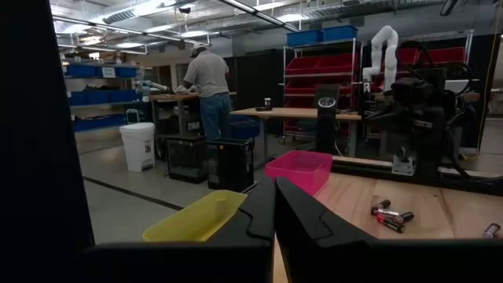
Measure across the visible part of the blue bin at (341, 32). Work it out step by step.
Real span ≈ 46.8 cm
Opposite edges: (323, 35), (357, 30)
Span in the image = sqrt((357 - 323)^2 + (35 - 30)^2) = 34 px
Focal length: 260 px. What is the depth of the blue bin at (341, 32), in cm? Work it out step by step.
Distance = focal length * real span / span in the image = 260 * 46.8 / 34 = 357.9 cm
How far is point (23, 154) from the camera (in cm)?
111.6
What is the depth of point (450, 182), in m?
0.621
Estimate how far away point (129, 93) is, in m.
4.954
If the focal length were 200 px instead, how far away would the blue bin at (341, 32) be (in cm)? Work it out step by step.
Distance = focal length * real span / span in the image = 200 * 46.8 / 34 = 275.3 cm
